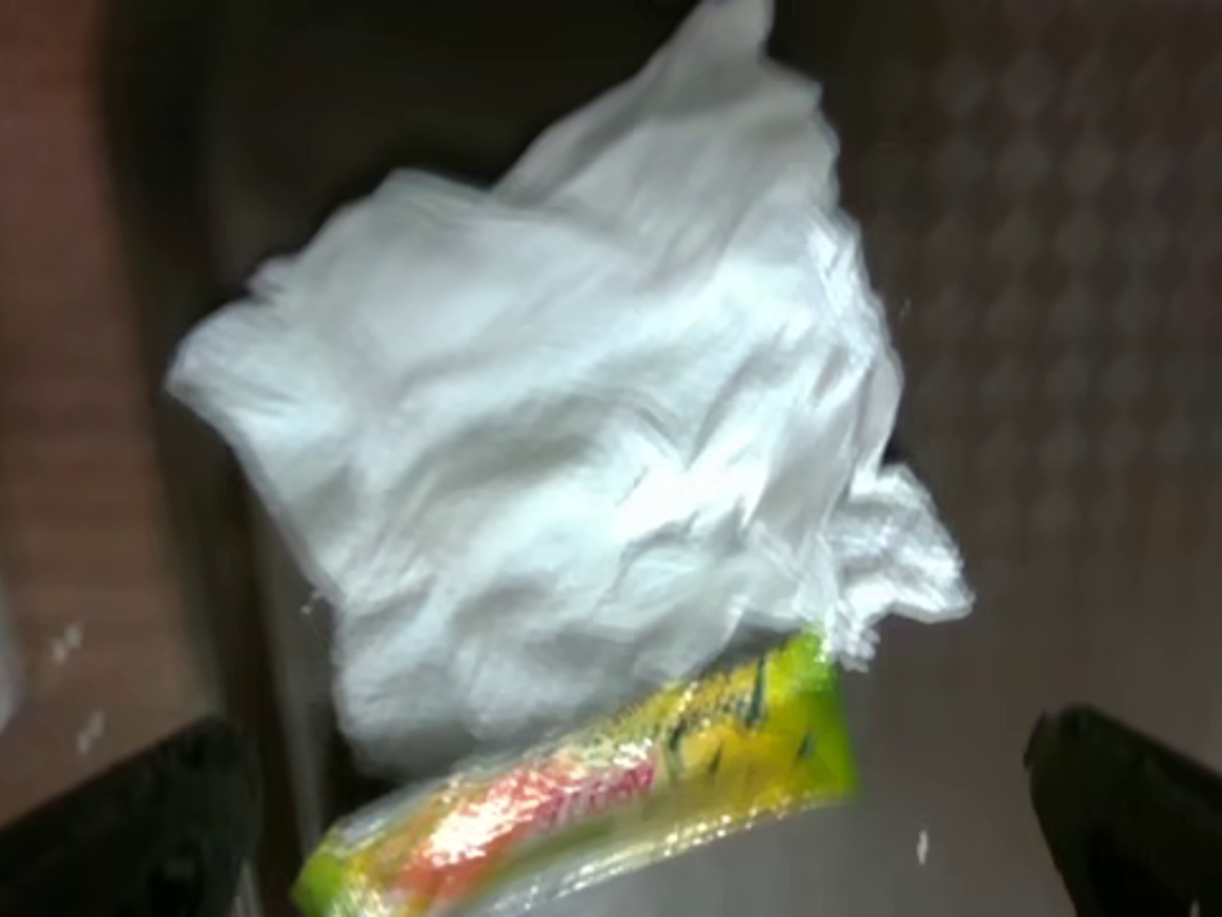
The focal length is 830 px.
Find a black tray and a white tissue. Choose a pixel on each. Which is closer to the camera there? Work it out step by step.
Black tray: at (1139, 166), depth ≈ 20.3 cm
White tissue: at (546, 393), depth ≈ 17.4 cm
Compare the depths: 17.4 < 20.3
Answer: white tissue
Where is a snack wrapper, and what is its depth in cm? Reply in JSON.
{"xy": [721, 755], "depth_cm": 19.8}
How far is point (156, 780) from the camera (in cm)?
7.8
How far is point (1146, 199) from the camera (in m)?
0.206
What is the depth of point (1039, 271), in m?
0.205
